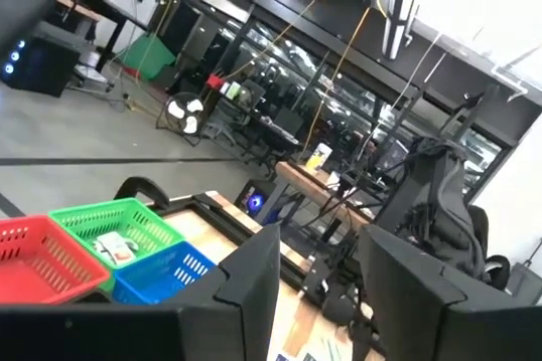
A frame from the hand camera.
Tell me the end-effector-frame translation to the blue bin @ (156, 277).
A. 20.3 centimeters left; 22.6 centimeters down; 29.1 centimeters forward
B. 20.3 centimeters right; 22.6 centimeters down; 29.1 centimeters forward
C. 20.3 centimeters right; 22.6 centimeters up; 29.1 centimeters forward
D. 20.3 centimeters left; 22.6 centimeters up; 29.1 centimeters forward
A. 20.3 centimeters left; 22.6 centimeters down; 29.1 centimeters forward
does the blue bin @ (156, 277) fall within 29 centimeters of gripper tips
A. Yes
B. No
B. No
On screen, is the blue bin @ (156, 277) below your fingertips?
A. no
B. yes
B. yes
